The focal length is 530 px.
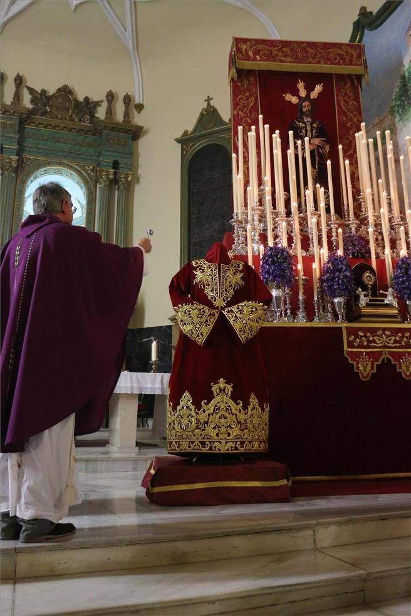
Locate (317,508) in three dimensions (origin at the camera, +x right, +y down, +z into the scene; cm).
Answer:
(61, 109, 289)

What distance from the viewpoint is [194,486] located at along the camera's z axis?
3047 mm

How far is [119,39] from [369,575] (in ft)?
38.1

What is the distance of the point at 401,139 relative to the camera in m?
6.86

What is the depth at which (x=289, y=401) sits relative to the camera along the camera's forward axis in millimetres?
3625

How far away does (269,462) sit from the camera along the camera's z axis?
322 centimetres

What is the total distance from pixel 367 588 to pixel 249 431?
1227mm

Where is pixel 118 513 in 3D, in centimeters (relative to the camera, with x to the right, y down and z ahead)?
(-46, 107, 276)

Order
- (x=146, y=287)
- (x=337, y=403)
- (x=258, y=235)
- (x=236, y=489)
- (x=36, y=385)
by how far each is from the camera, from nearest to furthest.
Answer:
(x=36, y=385) → (x=236, y=489) → (x=337, y=403) → (x=258, y=235) → (x=146, y=287)

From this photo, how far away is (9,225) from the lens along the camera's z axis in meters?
10.0

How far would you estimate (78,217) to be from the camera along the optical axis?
36.5ft

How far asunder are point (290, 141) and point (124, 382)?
284 centimetres

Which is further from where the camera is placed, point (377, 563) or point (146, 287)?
point (146, 287)

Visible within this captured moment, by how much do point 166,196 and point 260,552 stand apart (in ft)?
29.5

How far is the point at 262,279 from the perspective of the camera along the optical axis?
12.8 feet

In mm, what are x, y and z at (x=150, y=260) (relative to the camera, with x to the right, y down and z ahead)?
(-1078, -930, 10406)

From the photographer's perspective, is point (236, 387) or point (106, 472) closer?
point (236, 387)

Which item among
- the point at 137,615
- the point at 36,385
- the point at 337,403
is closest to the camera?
the point at 137,615

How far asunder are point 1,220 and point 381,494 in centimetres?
881

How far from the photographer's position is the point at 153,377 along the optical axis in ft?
18.5

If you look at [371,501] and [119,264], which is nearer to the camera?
[119,264]

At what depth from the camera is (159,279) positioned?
10.2 metres

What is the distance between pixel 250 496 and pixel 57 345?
1.48 m
